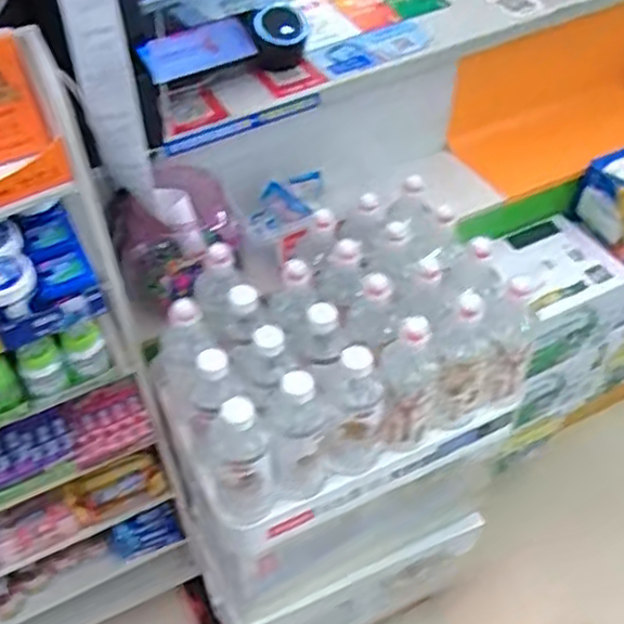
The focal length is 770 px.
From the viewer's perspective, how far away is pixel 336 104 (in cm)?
104.0

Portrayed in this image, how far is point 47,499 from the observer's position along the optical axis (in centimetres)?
99.6

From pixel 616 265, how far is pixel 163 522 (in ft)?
2.459

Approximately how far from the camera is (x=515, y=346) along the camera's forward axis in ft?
2.879

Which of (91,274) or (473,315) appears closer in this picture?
(91,274)

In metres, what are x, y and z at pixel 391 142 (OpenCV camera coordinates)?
(0.118, -0.256, 1.157)

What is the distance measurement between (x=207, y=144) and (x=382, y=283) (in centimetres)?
29.7

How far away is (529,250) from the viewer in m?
1.196

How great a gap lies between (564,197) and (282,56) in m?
0.499

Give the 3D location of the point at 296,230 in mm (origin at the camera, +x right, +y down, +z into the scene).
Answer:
(-21, -102, 947)

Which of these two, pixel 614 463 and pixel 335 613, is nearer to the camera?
pixel 335 613

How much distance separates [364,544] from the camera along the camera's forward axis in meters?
1.060

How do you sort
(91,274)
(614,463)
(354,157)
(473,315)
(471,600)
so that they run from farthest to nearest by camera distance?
(614,463), (471,600), (354,157), (473,315), (91,274)

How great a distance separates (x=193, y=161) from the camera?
95.6 centimetres

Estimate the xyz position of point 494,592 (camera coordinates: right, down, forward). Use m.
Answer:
(0.301, 0.467, 1.356)

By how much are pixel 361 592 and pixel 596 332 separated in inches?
20.33

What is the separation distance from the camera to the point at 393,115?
111.7 centimetres

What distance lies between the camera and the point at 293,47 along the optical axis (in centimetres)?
99.9

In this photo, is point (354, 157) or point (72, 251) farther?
point (354, 157)

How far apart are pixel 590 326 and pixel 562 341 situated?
0.048m

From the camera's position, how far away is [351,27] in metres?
1.094

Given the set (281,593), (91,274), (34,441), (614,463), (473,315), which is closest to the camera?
(91,274)

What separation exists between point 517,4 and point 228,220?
55.5 cm
